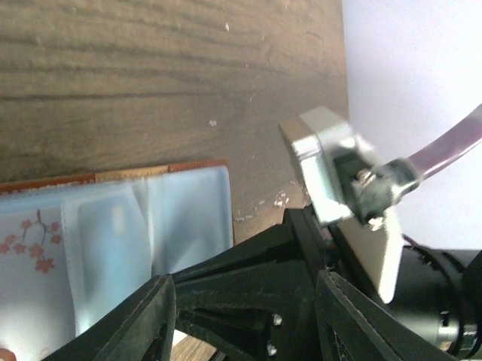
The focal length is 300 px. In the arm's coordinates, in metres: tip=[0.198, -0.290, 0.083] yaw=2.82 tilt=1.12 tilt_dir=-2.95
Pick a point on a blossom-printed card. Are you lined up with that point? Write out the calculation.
Blossom-printed card: pixel (38, 319)
Where the gripper would land, going straight down: (114, 266)
Offset right in the image ≈ -0.030 m
Offset up in the image ≈ -0.011 m
Image right, in the arm's axes = (cos(yaw), sin(yaw)) = (cos(2.82), sin(2.82)) = (-0.949, 0.316)
Image up, in the arm's axes = (-sin(yaw), cos(yaw)) = (-0.316, -0.949)
Move = offset right · image right + offset up · image up = -0.030 · (-0.949, 0.316) + (-0.011) · (-0.316, -0.949) = (0.032, 0.001) m
Target = tip + move = (0.198, -0.290) + (0.032, 0.001) = (0.230, -0.289) m
Length of the move = √(0.032² + 0.001²) = 0.032 m
Lined up (within 0.02 m)? 0.032 ≥ 0.02, so no
